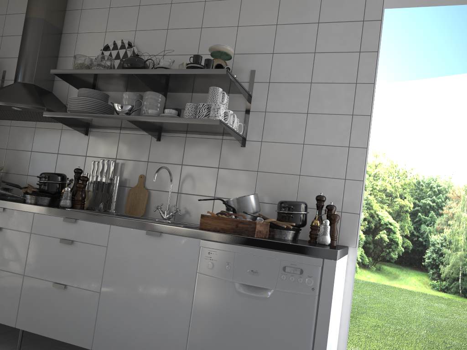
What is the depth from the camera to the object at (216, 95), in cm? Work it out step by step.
Edges: (208, 94), (228, 97)
True span across the line of sight ≈ 11.6 cm
Span in the image = √((228 - 208)² + (97 - 94)²) = 20 px
Focal length ≈ 400 px
Distance from the camera = focal length · true span / span in the image = 400 · 11.6 / 20 = 232.0 cm
